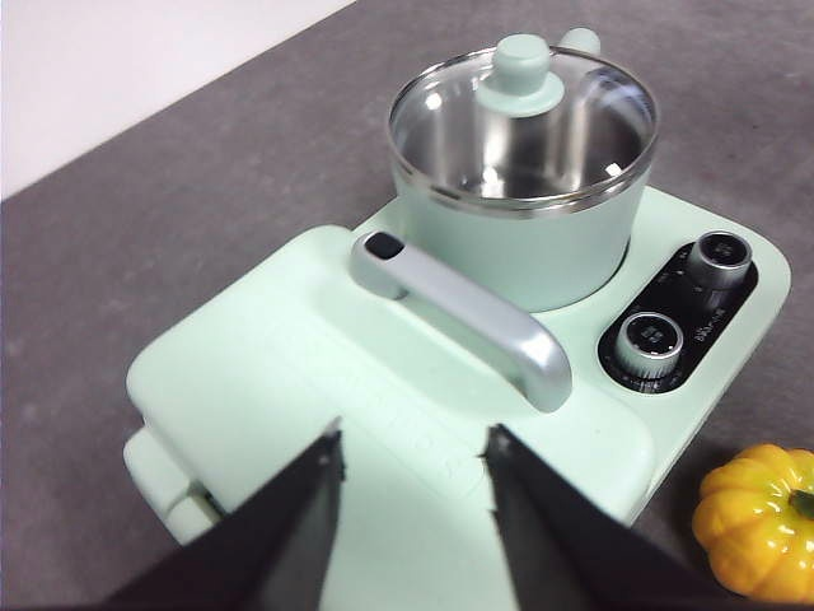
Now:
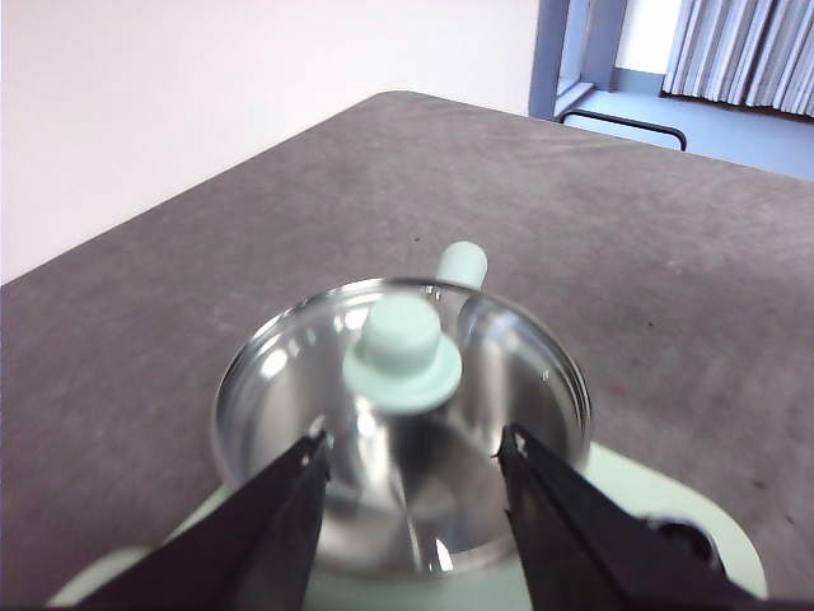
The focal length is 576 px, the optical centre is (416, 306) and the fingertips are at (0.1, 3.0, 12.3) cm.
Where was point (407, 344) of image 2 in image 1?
[525, 63]
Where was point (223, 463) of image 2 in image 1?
[397, 174]
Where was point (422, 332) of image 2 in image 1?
[536, 57]
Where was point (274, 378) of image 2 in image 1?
[433, 112]
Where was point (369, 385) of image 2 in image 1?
[494, 100]
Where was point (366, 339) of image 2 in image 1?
[496, 63]
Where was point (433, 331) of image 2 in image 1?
[544, 58]
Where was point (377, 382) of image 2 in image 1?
[500, 98]
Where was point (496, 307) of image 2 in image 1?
[599, 68]
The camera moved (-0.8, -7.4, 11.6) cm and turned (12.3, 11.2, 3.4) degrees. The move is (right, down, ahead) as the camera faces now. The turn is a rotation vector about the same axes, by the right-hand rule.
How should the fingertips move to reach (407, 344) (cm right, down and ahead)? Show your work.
Same point in image 1: (525, 63)
Lens distortion: small
With the camera's turn undone = (525, 63) rotated by (-12.3, -11.2, -3.4) degrees = (398, 199)
Shift in y = 199 - 344 = -145 px
Pixels from centre = 199 - 306 = -107 px
Depth = (focal length × move down - pixels from centre × move ahead) / shift = (576 × (-7.4) - (-107) × 11.6) / (-145) = (-4262.4 - (-1241.2)) / (-145) = -3021.2 / (-145) = 20.8 cm
Right of the camera = (x - centre x) × depth / focal length = (407 - 416) × 20.8 / 576 = -0.3 cm
Down from the camera = (y - centre y) × depth / focal length = (344 - 306) × 20.8 / 576 = 1.4 cm
From the fingertips = (right, down, depth) - fingertips = (-0.3, 1.4, 20.8) - (0.1, 3.0, 12.3) = (-0.4, -1.6, 8.5) cm
Between the fingers? no
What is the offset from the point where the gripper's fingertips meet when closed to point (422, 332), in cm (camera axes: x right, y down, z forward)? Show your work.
Same point in image 1: (536, 57)
Lens distortion: small
With the camera's turn undone = (536, 57) rotated by (-12.3, -11.2, -3.4) degrees = (407, 194)
Shift in y = 194 - 332 = -138 px
Pixels from centre = 194 - 306 = -112 px
Depth = (focal length × move down - pixels from centre × move ahead) / shift = (576 × (-7.4) - (-112) × 11.6) / (-138) = (-4262.4 - (-1299.2)) / (-138) = -2963.2 / (-138) = 21.5 cm
Right of the camera = (x - centre x) × depth / focal length = (422 - 416) × 21.5 / 576 = 0.2 cm
Down from the camera = (y - centre y) × depth / focal length = (332 - 306) × 21.5 / 576 = 1.0 cm
From the fingertips = (right, down, depth) - fingertips = (0.2, 1.0, 21.5) - (0.1, 3.0, 12.3) = (0.1, -2.0, 9.2) cm
Between the fingers? no
